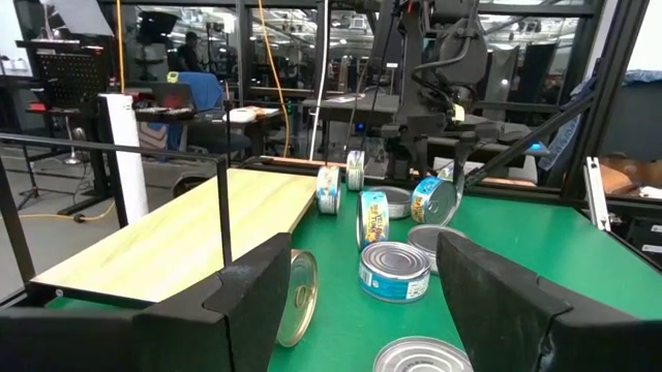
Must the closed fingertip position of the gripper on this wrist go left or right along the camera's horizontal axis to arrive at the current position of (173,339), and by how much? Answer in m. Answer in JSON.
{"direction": "left", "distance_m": 0.031}

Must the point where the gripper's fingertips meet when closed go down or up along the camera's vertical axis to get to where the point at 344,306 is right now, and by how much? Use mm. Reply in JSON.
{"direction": "down", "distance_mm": 106}

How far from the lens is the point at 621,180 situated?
3.291 ft

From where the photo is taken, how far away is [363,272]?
0.38 metres

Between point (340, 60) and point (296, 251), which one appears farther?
point (340, 60)

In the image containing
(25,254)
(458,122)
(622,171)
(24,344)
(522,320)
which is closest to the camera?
(24,344)

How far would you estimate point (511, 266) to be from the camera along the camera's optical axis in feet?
0.26

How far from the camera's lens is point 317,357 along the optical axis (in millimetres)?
290

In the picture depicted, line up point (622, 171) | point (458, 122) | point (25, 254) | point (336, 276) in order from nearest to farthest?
point (25, 254)
point (336, 276)
point (458, 122)
point (622, 171)

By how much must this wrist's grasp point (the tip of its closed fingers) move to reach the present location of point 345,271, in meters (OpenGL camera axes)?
(0.005, -0.084, -0.311)

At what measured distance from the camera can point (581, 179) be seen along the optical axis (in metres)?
0.68

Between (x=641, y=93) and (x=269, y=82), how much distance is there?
2838mm

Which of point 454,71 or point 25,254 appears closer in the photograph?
point 25,254

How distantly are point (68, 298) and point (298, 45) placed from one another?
3.32 m

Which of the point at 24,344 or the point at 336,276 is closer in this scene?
the point at 24,344

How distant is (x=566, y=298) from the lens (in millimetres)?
64

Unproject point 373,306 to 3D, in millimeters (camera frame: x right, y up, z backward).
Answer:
(43, -126, -360)

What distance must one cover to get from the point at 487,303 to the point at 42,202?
3.32m

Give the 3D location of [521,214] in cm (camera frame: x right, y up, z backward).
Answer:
(36.0, -4.9, -63.8)

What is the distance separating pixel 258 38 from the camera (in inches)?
124.39

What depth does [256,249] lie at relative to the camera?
90 mm

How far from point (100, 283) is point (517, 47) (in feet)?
11.02

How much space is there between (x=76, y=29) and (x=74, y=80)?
1.737 feet

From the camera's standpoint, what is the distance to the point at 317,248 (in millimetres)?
471

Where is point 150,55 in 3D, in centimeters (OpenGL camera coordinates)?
(-161.4, 117.7, -292.3)

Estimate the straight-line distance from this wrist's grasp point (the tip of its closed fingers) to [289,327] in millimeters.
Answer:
222

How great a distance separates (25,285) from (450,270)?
38.1 centimetres
